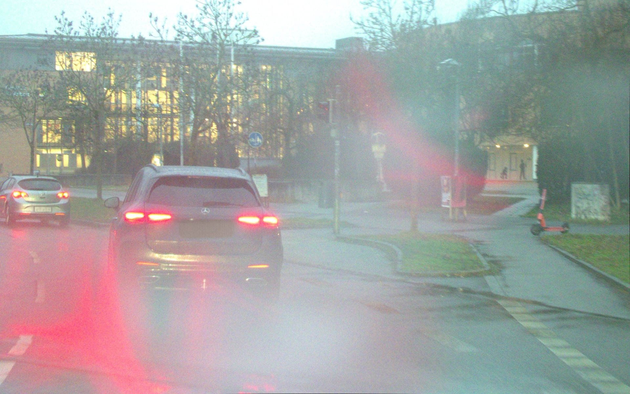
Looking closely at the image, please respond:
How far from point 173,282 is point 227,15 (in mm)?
26966

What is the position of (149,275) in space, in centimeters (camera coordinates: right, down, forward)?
(-166, 83, 1140)

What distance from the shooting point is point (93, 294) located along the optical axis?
1140 cm

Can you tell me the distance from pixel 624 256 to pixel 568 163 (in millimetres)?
21049

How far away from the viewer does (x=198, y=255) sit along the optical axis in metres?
11.5

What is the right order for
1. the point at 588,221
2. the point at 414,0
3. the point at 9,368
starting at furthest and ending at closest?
the point at 588,221 > the point at 414,0 > the point at 9,368

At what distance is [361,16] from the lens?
25.3 metres

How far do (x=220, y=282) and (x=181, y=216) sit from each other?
0.78 meters

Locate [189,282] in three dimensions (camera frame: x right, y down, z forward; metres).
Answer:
(-1.26, 0.91, 11.47)

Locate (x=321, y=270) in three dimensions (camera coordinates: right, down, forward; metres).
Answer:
(0.09, 0.79, 11.62)

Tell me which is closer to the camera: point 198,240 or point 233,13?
point 198,240

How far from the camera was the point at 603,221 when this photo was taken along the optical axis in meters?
28.6

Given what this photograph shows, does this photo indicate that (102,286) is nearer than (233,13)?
Yes

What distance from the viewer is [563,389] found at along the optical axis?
7694 millimetres

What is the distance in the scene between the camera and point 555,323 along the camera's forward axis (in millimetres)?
11770

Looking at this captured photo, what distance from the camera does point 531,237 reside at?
2428cm

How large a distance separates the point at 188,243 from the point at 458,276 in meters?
6.77

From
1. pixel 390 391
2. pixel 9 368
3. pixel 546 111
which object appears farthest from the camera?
pixel 546 111

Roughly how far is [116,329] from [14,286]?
404cm

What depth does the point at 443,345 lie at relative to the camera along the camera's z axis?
400 inches

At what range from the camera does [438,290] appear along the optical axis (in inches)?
585

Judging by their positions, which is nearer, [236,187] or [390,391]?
[390,391]

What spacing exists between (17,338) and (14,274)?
20.3 ft
